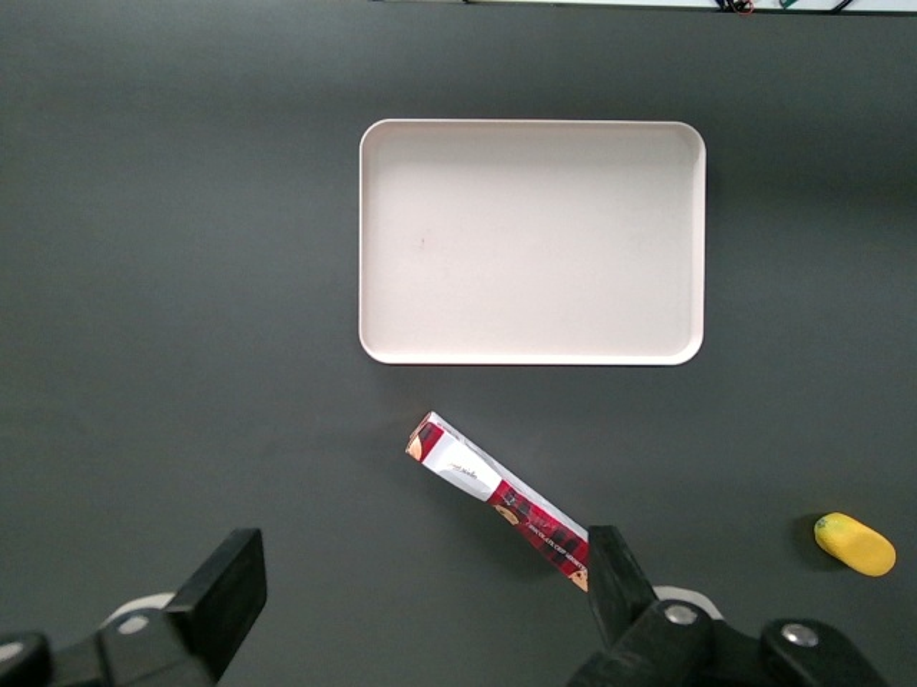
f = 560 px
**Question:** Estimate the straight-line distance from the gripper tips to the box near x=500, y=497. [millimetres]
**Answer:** 394

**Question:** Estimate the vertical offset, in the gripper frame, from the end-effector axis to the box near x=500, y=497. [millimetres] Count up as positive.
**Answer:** -153

